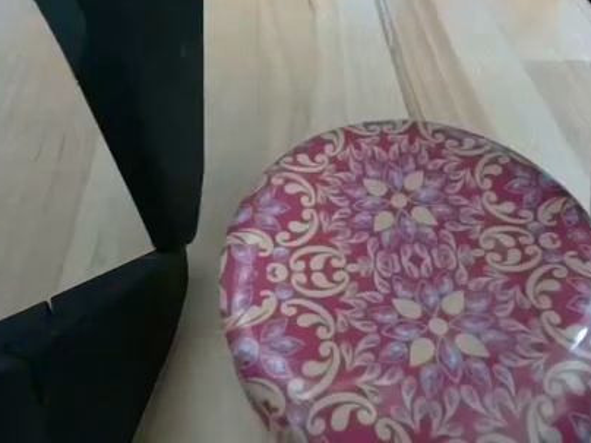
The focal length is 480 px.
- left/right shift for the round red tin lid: Right 0.7 cm.
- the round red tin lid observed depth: 7.3 cm.
